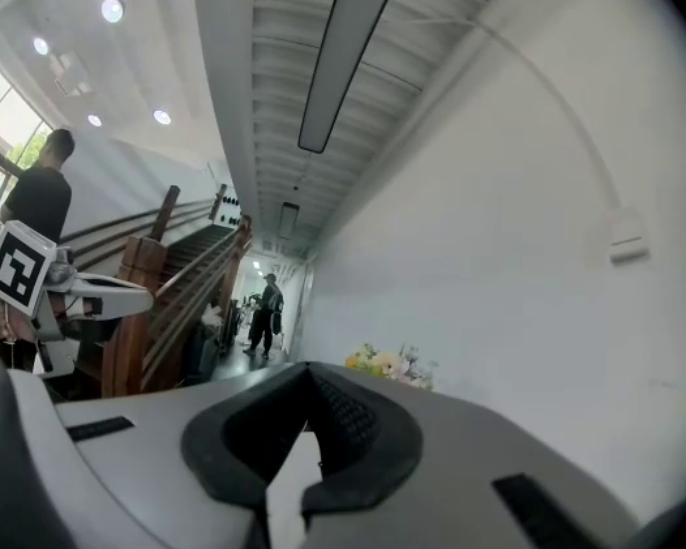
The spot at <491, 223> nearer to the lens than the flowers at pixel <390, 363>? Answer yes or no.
No.
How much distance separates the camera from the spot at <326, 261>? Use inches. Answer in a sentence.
I'd say 102.4 inches.
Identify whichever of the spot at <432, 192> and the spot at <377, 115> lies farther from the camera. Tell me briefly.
The spot at <377, 115>, by depth.
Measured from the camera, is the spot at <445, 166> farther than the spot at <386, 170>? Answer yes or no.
No.
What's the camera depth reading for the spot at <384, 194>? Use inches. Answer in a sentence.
I'd say 53.6 inches.
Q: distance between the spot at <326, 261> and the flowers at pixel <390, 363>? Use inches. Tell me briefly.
Close to 88.1 inches.
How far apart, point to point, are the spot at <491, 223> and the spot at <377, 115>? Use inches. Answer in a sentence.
It comes to 50.9 inches.
